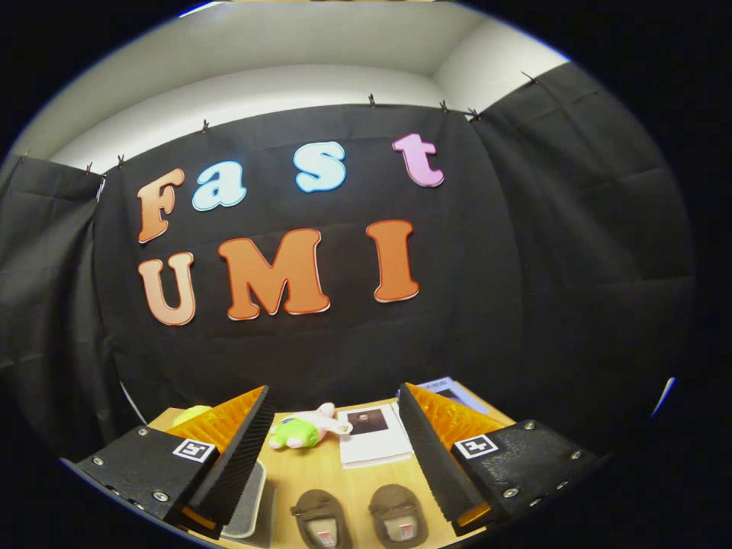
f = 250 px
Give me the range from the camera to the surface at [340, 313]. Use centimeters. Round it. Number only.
82
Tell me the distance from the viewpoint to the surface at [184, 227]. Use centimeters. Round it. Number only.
74
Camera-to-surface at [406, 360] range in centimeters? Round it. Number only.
85
